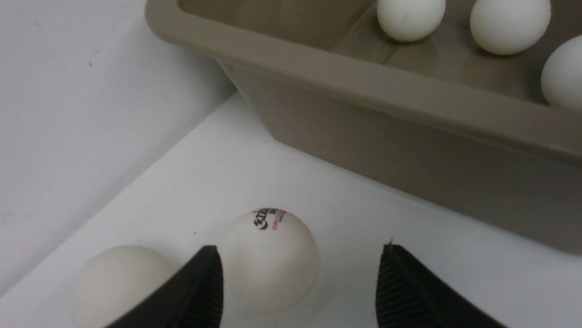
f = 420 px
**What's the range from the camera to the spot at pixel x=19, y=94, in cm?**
Roughly 16.8 cm

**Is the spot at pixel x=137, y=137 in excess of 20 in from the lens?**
No

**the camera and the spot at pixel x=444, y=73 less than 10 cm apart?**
No

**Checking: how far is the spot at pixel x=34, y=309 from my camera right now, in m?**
Roughly 0.185 m

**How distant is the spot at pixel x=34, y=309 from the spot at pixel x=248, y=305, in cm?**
Roughly 10.0 cm

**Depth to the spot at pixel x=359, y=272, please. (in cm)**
Roughly 17.2 cm

